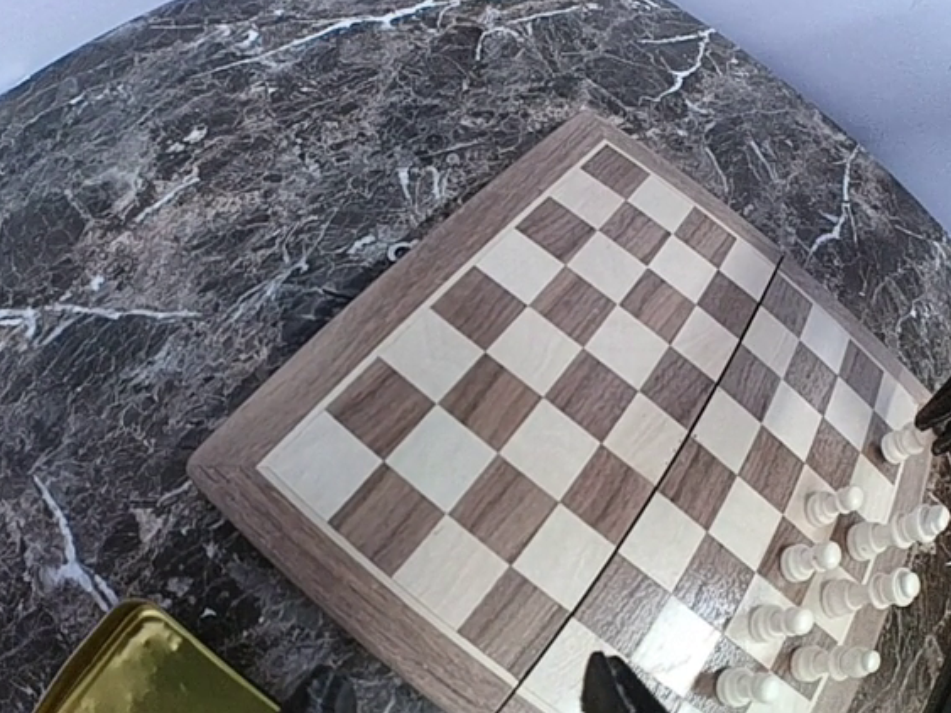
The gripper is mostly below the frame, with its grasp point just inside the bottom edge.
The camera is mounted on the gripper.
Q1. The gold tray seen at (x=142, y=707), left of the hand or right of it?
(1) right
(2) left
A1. (2) left

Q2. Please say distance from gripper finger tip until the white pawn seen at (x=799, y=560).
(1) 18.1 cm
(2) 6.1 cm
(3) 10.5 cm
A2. (1) 18.1 cm

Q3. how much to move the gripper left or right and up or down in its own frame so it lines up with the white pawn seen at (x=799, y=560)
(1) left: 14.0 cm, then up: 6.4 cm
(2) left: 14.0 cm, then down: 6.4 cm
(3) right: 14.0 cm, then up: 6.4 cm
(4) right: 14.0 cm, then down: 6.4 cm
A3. (4) right: 14.0 cm, then down: 6.4 cm

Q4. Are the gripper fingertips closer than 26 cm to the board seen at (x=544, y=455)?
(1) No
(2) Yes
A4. (2) Yes

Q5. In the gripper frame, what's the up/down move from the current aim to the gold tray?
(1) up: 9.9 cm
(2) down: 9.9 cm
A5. (2) down: 9.9 cm

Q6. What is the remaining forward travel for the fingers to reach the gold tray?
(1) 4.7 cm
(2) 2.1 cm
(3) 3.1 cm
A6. (1) 4.7 cm

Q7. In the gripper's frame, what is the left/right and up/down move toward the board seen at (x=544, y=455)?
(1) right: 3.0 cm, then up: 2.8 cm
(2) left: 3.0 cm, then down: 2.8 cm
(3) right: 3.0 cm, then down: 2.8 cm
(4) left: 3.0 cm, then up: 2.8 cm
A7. (3) right: 3.0 cm, then down: 2.8 cm

